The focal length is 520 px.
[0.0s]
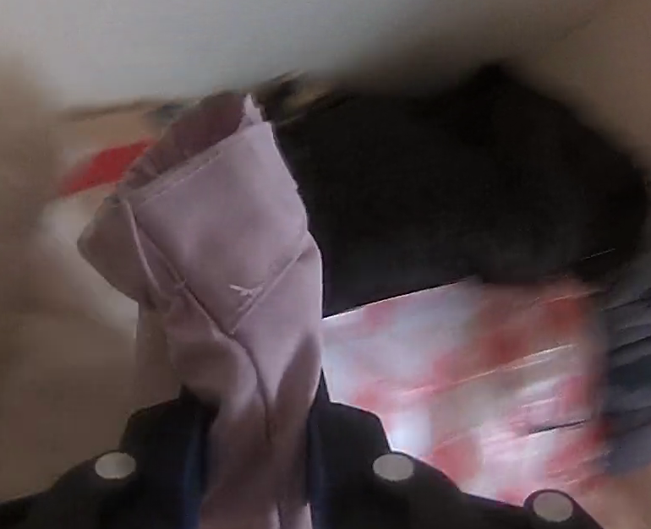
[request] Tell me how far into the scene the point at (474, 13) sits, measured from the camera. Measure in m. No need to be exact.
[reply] 0.51
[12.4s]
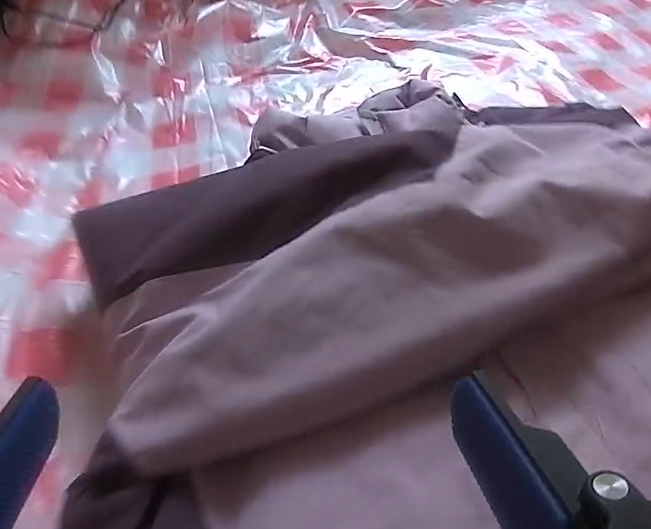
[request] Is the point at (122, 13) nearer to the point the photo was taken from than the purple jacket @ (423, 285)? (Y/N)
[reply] N
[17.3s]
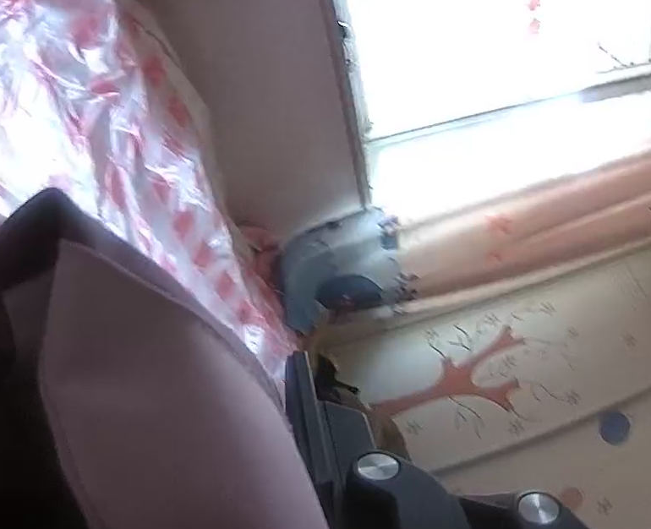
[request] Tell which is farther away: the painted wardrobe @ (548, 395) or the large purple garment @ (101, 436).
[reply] painted wardrobe
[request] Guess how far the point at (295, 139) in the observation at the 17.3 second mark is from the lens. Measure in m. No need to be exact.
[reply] 1.34
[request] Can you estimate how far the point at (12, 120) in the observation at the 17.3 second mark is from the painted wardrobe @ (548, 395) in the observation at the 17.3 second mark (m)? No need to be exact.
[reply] 1.95
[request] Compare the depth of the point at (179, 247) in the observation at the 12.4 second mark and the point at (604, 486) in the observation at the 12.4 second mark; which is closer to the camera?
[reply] point at (604, 486) in the observation at the 12.4 second mark
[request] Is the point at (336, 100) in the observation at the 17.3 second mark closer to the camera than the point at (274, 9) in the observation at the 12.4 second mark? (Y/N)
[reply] N
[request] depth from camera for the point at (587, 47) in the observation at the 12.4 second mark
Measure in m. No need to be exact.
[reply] 0.64
